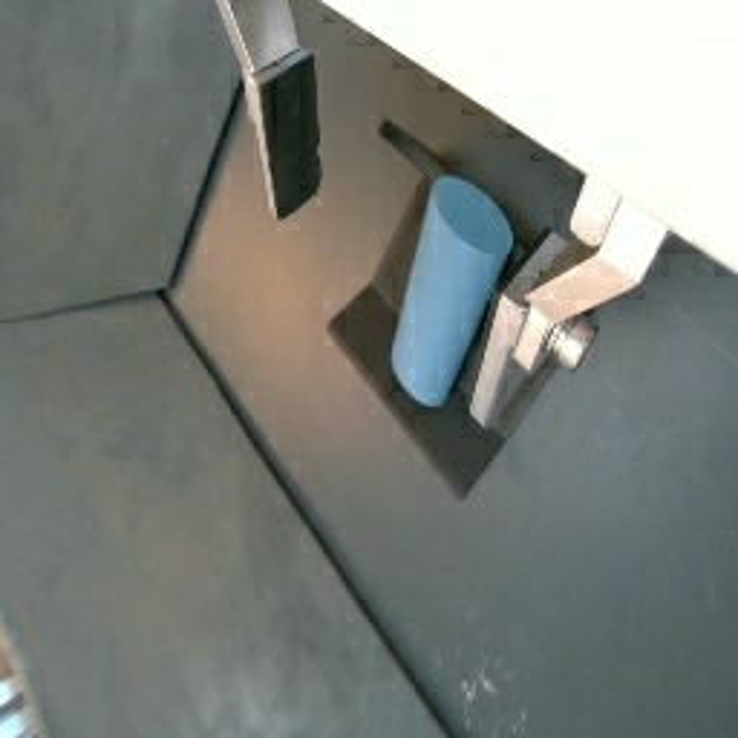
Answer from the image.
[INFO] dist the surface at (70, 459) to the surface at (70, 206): 163 millimetres.
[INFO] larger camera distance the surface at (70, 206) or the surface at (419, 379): The surface at (70, 206).
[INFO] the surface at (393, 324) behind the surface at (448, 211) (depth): 99 millimetres.
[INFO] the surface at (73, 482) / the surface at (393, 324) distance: 284 millimetres.
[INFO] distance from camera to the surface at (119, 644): 328 millimetres.
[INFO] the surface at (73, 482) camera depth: 369 millimetres.
